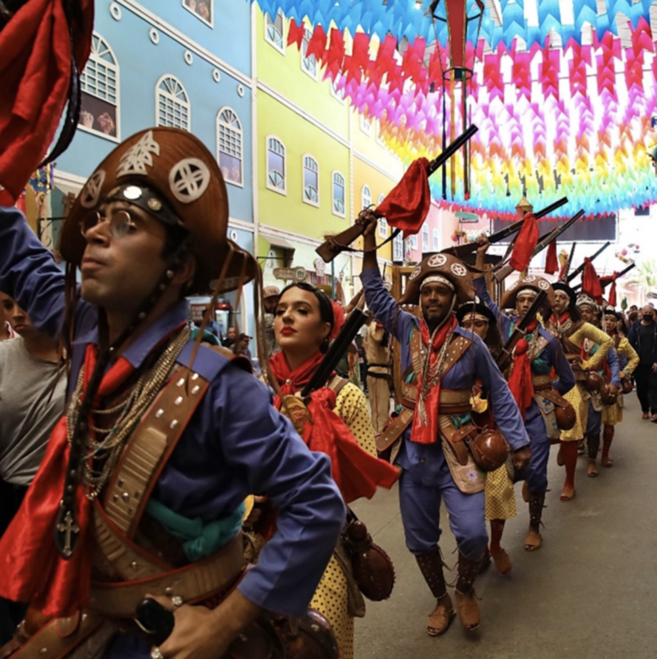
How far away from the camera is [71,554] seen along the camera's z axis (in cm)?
126

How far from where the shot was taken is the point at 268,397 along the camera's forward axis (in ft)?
4.44

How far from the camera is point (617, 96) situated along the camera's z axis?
10930 millimetres

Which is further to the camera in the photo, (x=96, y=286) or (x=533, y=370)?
(x=533, y=370)

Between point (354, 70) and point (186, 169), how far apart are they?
28.7 feet

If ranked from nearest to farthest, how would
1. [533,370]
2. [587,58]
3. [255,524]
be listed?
1. [255,524]
2. [533,370]
3. [587,58]

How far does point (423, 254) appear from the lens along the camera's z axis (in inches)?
215

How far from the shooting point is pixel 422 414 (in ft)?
11.9

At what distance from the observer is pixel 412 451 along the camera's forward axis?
12.0 ft

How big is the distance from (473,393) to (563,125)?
30.1 ft

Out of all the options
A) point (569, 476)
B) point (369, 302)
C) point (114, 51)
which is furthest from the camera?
point (114, 51)

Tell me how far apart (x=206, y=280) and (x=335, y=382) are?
55.2 inches

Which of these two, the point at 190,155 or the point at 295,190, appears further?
the point at 295,190

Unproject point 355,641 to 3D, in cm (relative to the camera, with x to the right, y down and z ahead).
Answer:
(15, 170, 350)

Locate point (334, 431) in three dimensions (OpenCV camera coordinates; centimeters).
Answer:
(2, 39, 246)

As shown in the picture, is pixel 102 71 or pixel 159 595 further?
pixel 102 71

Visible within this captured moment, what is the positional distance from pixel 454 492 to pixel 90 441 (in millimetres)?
2551

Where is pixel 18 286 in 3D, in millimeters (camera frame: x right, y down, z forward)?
(-837, -117, 1734)

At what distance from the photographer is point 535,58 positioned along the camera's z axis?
9539 mm

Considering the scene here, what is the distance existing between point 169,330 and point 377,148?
20.3 meters

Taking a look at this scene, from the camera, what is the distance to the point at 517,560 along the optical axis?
15.5ft

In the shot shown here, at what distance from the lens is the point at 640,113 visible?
11102 mm

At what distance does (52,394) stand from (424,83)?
7.94m
